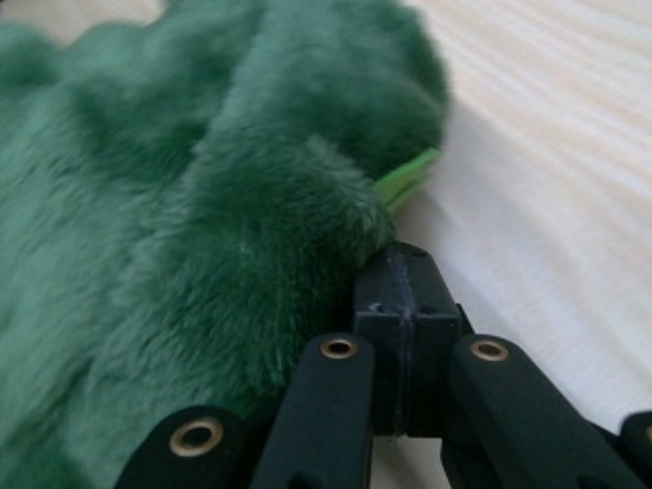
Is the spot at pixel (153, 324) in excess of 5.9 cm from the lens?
yes
